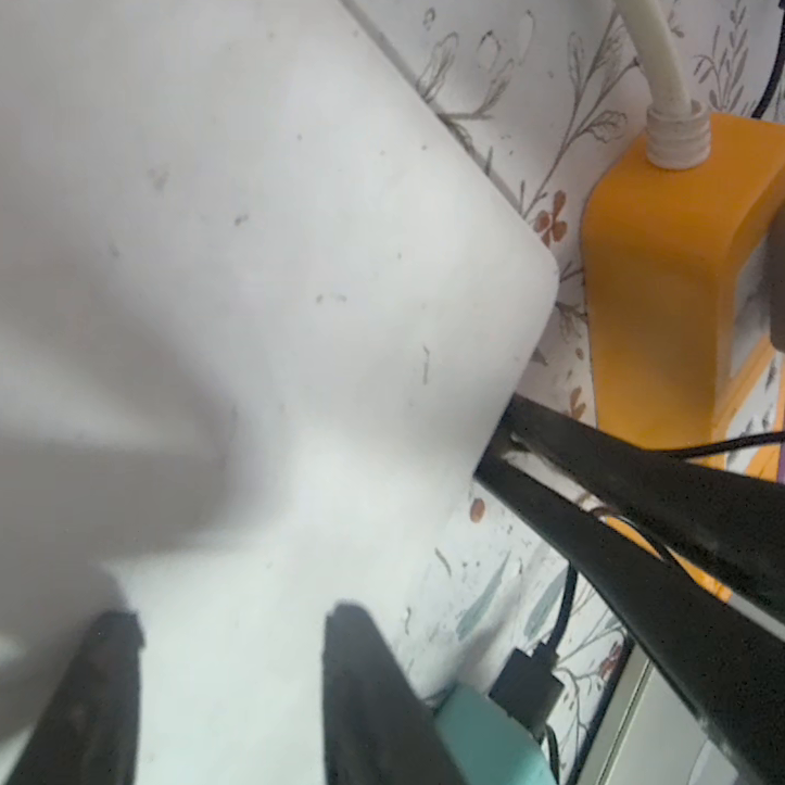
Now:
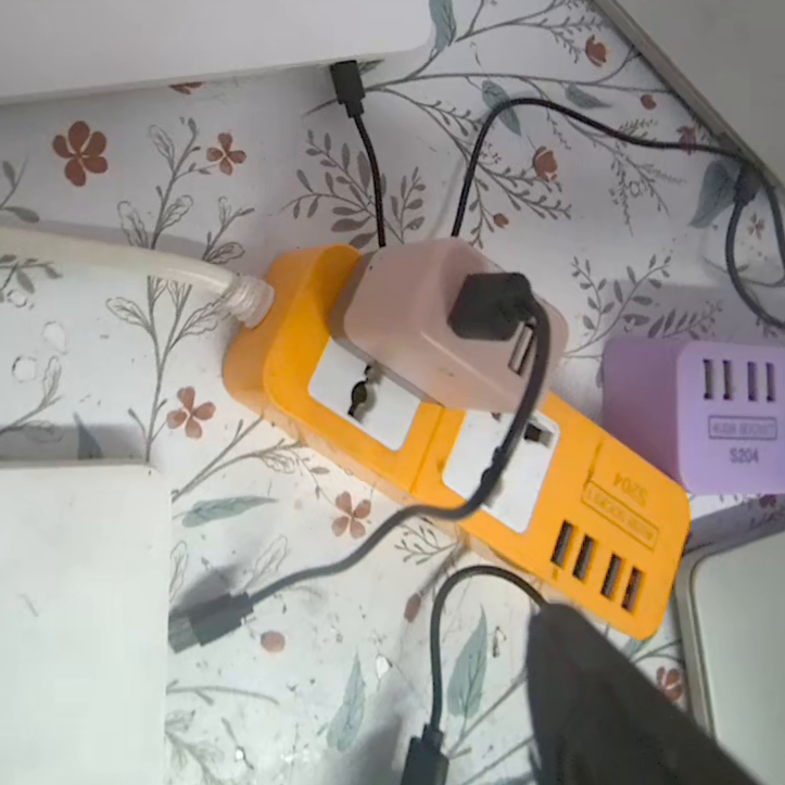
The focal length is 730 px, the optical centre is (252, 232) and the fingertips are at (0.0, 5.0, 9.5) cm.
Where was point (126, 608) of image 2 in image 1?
[469, 424]
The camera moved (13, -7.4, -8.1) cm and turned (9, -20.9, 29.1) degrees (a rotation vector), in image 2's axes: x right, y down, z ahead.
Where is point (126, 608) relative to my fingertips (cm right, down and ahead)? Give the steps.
In image 1: (469, 424)
Lens distortion: small
With the camera's turn undone = (469, 424) rotated by (-9, 20.9, -29.1) degrees = (949, 360)
Shift in x = 949 - 126 = 823 px
Pixels from centre = 949 - 252 = 697 px
Depth = (focal length × move right - pixels from centre × move ahead) / shift = (730 × 13 - 697 × (-8.1)) / 823 = (9490 - (-5645.7)) / 823 = 15135.7 / 823 = 18.4 cm
Right of the camera ≈ -3.1 cm
Down from the camera ≈ 8.8 cm
From the fingertips = (right, down, depth) - fingertips = (-3.1, 8.8, 18.4) - (0.0, 5.0, 9.5) = (-3.1, 3.8, 8.9) cm
Is that point where the fingertips would close? no
